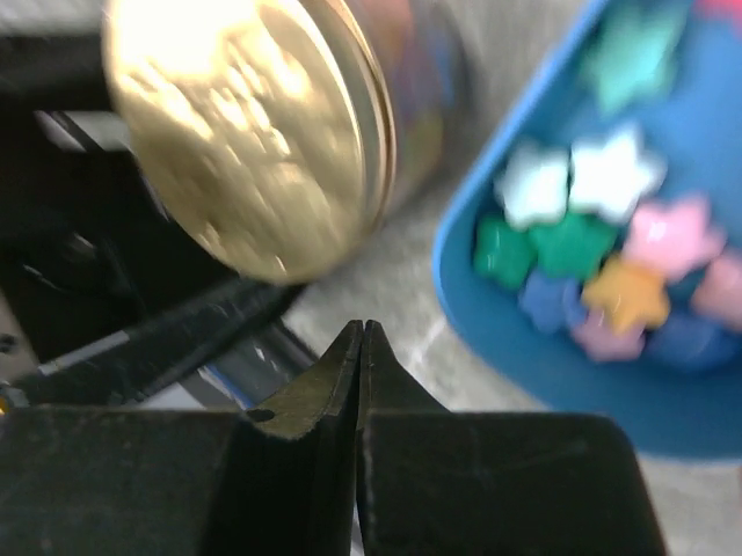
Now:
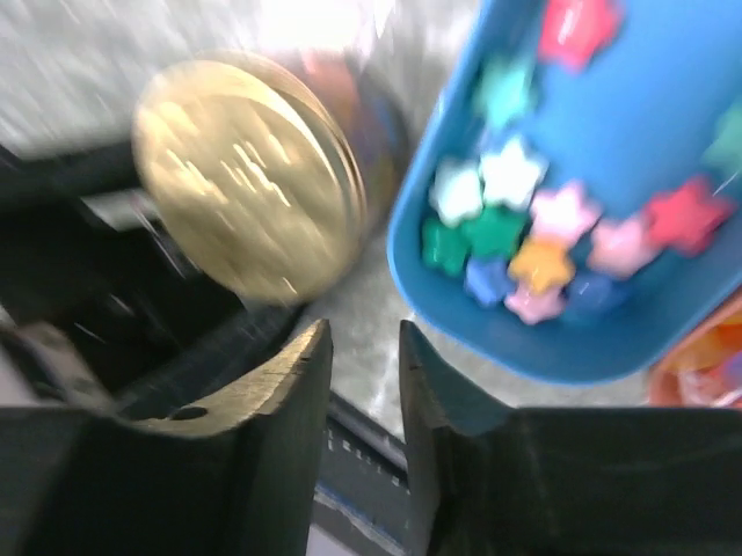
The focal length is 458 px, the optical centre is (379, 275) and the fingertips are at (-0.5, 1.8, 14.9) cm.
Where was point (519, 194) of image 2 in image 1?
[620, 202]
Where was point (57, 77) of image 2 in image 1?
out of view
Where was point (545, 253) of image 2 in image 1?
[637, 281]
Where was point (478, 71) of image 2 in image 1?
[598, 26]
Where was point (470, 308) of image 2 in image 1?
[520, 330]
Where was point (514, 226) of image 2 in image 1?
[601, 242]
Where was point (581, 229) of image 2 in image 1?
[694, 261]
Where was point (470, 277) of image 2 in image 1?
[529, 294]
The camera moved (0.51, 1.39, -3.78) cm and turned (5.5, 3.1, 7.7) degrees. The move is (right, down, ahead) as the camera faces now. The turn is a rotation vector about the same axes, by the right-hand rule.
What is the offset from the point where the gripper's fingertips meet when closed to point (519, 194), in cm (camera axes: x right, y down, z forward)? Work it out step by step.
In image 1: (620, 202)
Lens distortion: small
With the camera's turn undone = (620, 202) rotated by (-5.5, -3.1, -7.7) degrees = (578, 219)
Disparity in x = 578 − 519 = 59 px
Pixels from centre = 578 − 379 = 199 px
Depth = (focal length × move right − pixels from centre × move ahead) ÷ disparity = (458 × 0.51 − 199 × (-3.78)) ÷ 59 = (233.58 − (-752.22)) ÷ 59 = 985.8 ÷ 59 = 16.7 cm
Right of the camera = (x − centre x) × depth ÷ focal length = (519 − 379) × 16.7 ÷ 458 = 5.1 cm
Down from the camera = (y − centre y) × depth ÷ focal length = (194 − 275) × 16.7 ÷ 458 = -3.0 cm
Offset = (right, down, depth) − fingertips = (5.1, -3.0, 16.7) − (-0.5, 1.8, 14.9) = (5.6, -4.8, 1.8) cm
Between the fingers? no
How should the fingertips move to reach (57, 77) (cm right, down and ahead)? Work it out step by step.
In image 1: out of view, so can't triangulate
Depth by eye ≈ 25.3 cm
Right of the camera ≈ -18.1 cm
Down from the camera ≈ -11.1 cm
Offset = (right, down, depth) − fingertips = (-18.1, -11.1, 25.3) − (-0.5, 1.8, 14.9) = (-17.6, -12.9, 10.4) cm
Between the fingers? no
